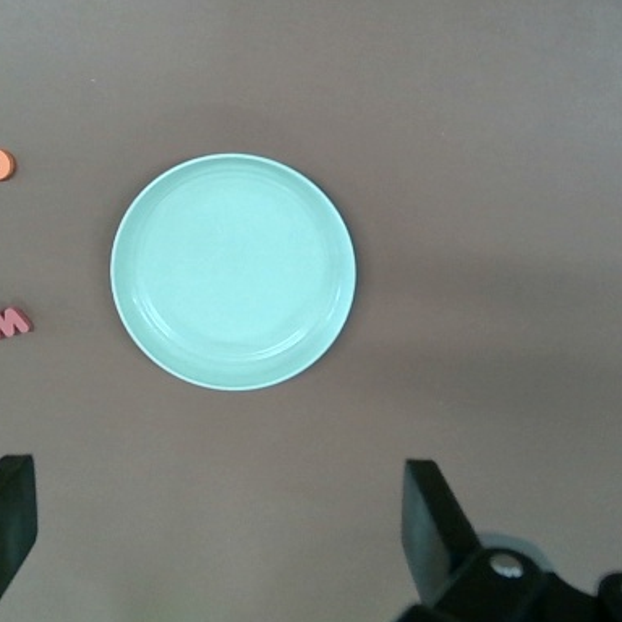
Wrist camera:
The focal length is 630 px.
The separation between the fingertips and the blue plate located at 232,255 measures 365 mm.
